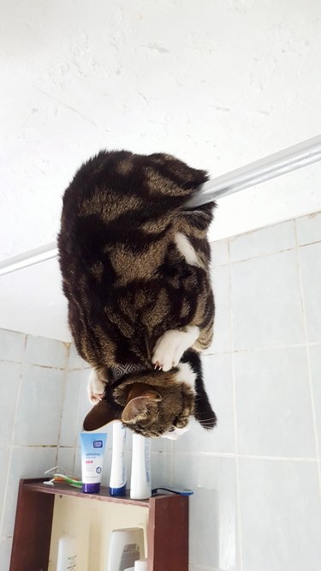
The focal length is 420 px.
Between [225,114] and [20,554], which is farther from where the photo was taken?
[20,554]

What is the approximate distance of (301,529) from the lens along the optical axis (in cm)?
89

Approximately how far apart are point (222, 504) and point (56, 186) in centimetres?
86

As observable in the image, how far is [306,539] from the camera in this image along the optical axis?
2.89 feet

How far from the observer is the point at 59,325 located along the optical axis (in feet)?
5.19

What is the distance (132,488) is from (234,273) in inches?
25.8

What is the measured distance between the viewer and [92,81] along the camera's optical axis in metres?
0.66

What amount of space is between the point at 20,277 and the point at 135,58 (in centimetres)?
80

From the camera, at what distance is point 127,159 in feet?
2.12

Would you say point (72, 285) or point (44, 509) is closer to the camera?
point (72, 285)

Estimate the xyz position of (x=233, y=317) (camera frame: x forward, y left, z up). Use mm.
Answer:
(1164, -204, -90)

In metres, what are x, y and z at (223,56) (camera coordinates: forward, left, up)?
(0.62, -0.09, 0.34)

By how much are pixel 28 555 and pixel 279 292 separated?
1.23 metres

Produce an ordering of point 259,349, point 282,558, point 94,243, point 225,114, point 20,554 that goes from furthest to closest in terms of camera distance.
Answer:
point 20,554, point 259,349, point 282,558, point 225,114, point 94,243

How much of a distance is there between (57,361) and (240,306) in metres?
0.89

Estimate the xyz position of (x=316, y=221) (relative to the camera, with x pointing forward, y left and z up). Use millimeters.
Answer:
(1088, -407, 167)

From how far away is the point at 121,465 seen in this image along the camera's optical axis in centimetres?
122

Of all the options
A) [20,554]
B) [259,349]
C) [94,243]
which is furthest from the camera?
[20,554]

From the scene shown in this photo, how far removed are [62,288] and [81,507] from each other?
1127 millimetres

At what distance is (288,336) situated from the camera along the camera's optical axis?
1.04m

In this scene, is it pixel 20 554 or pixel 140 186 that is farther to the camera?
pixel 20 554

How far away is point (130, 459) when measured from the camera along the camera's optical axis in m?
1.33

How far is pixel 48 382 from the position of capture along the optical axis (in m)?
1.65
